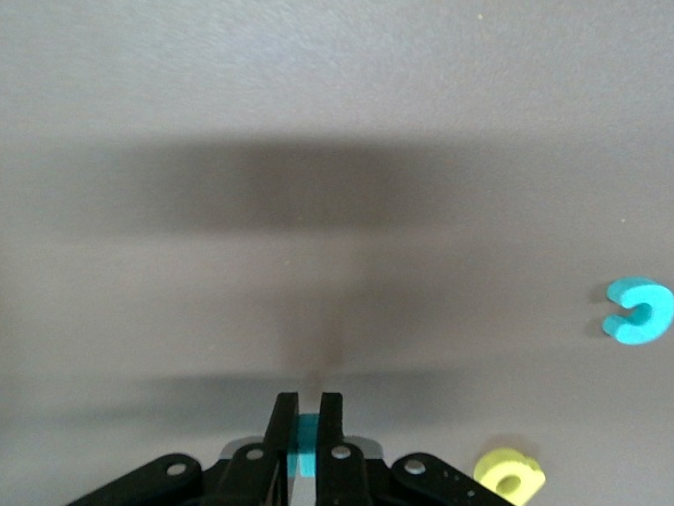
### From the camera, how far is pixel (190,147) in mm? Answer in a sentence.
Relative to the camera, pixel (190,147) sits at a depth of 139 millimeters.

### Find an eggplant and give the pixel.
I can't find the eggplant in this picture.

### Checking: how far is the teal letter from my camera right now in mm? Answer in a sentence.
The picture puts the teal letter at a depth of 143 millimeters.

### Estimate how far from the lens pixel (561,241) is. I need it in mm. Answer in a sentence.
Pixel (561,241) is at a depth of 157 millimeters.

